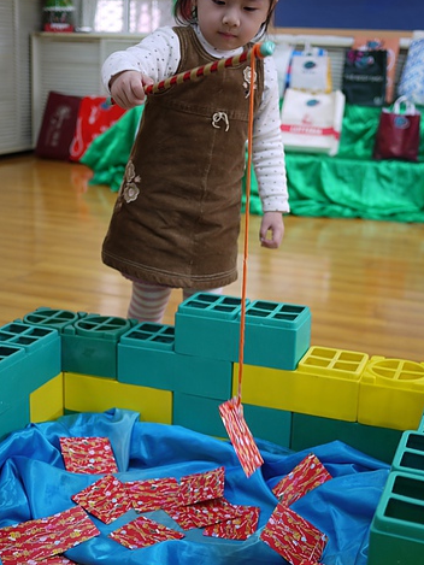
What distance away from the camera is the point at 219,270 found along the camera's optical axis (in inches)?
53.4

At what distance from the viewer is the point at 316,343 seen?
179 centimetres

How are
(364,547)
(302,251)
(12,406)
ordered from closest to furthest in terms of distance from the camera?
1. (364,547)
2. (12,406)
3. (302,251)

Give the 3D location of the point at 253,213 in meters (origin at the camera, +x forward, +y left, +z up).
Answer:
(3.43, -0.19, 0.32)

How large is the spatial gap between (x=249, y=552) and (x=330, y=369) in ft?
1.07

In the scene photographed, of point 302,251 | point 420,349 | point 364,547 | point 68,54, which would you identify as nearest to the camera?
point 364,547

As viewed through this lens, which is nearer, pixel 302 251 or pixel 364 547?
pixel 364 547

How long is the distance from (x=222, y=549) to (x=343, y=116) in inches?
125

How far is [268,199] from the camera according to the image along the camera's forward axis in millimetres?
1367

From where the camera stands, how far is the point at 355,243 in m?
2.88

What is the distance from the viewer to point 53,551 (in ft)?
2.99

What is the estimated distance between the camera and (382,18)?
4.04 meters

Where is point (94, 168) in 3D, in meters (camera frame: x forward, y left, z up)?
(4.06, 0.65, 0.63)

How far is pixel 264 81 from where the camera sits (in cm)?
130

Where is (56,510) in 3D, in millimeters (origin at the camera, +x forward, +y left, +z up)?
(1015, 213, -312)

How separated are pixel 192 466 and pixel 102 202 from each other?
2.52 meters

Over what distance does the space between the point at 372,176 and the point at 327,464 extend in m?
2.58

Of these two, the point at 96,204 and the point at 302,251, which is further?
the point at 96,204

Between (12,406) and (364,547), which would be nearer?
(364,547)

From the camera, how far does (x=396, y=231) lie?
10.3ft

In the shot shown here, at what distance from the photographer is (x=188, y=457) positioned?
1.14m

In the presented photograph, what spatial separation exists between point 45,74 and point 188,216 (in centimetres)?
423

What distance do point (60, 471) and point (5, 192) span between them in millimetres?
2826
